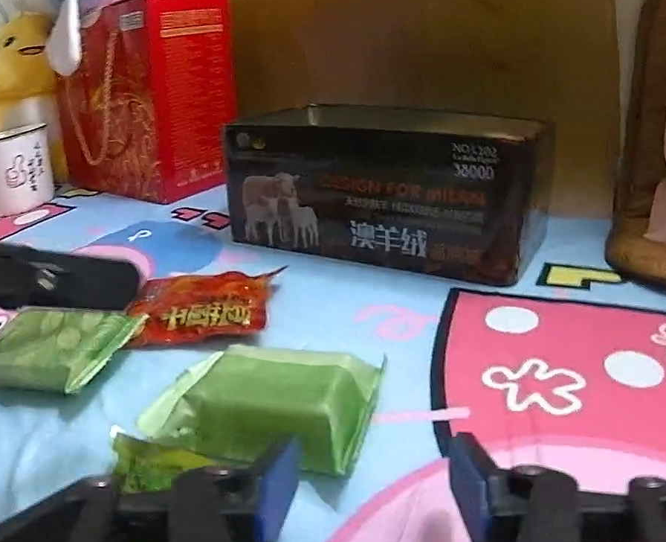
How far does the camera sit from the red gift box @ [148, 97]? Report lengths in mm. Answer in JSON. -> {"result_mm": 463}
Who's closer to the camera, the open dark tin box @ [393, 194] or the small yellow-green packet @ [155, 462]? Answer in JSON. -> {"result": "small yellow-green packet"}
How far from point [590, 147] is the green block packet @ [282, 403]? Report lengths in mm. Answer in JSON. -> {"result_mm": 379}
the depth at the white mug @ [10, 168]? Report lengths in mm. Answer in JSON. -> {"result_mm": 504}
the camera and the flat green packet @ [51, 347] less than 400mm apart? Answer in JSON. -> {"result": true}
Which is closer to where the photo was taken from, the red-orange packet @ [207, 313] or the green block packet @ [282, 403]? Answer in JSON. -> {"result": "green block packet"}
